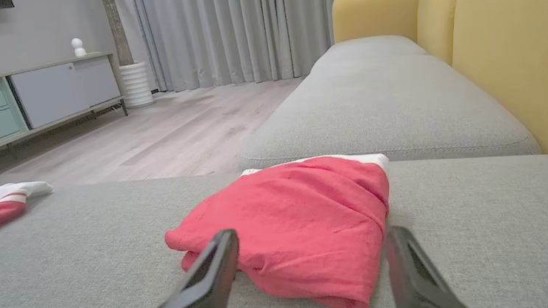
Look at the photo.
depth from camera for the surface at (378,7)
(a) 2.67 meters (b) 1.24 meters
(a)
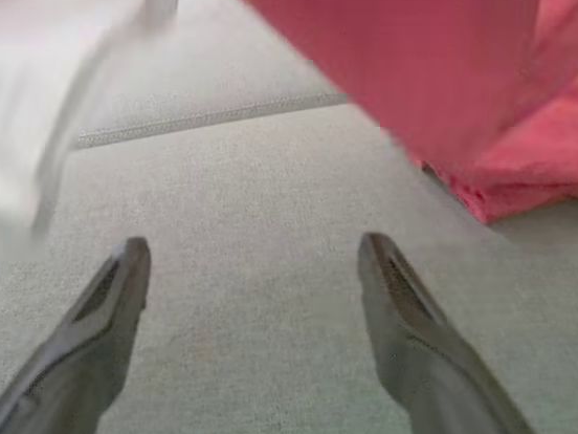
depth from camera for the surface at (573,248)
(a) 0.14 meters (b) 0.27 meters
(b)
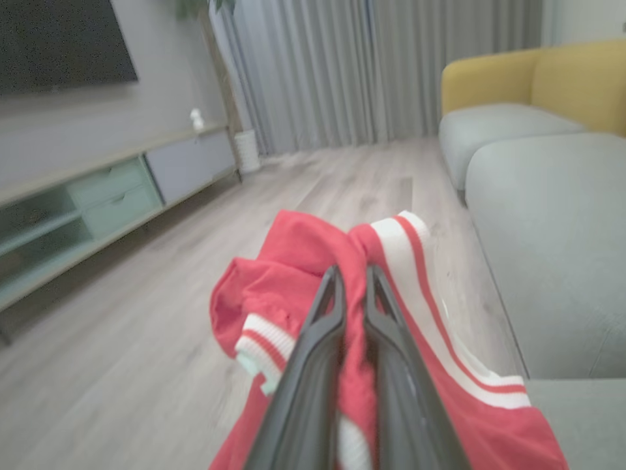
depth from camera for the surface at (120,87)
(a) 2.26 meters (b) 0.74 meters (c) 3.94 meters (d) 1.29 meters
(a)
